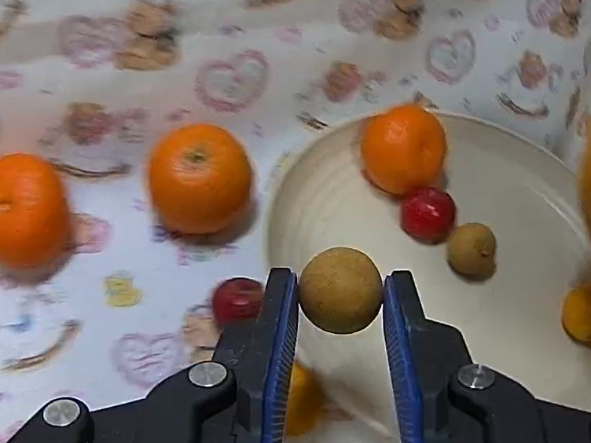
Width across the red fruit at x=426, y=214, please.
=> about 2.8 cm
Between the red fruit at x=426, y=214 and the small brown round fruit at x=339, y=285, how far is it?
=> about 12.0 cm
closer to camera: the cream plate or the red fruit at x=426, y=214?
=> the red fruit
Which is the more distant of the small yellow fruit at x=588, y=313 and the small brown round fruit at x=339, y=285?
=> the small yellow fruit
